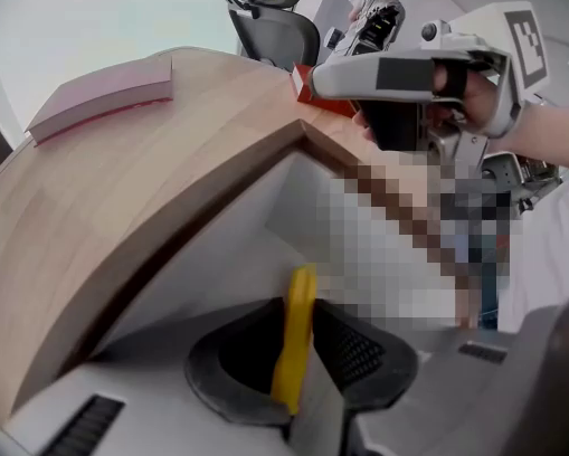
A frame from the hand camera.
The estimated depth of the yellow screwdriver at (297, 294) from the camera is 10.2 cm.
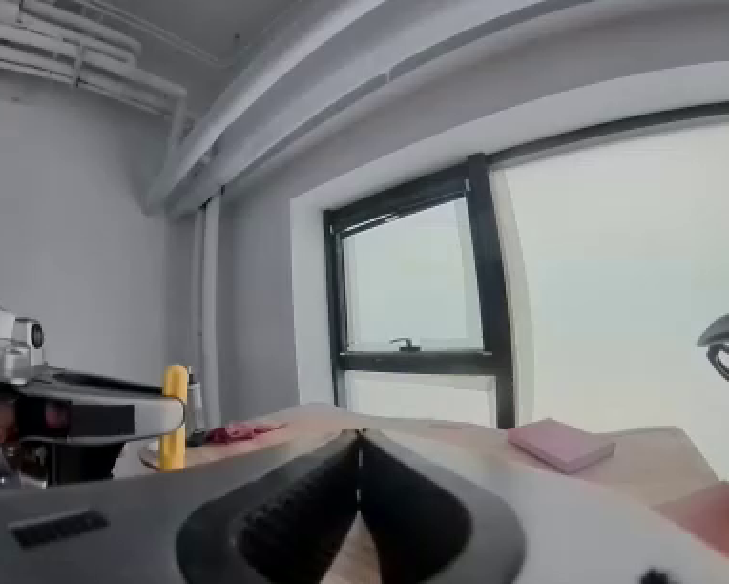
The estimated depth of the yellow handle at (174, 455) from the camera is 16.8 cm.
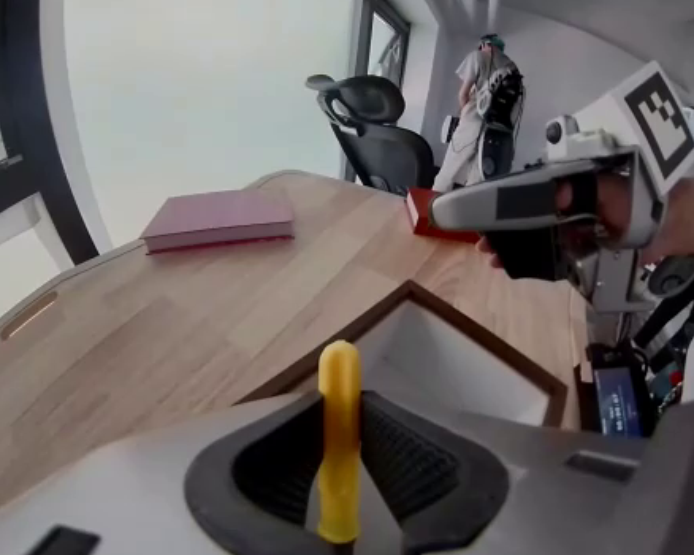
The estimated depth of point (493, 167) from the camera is 147.9 cm.
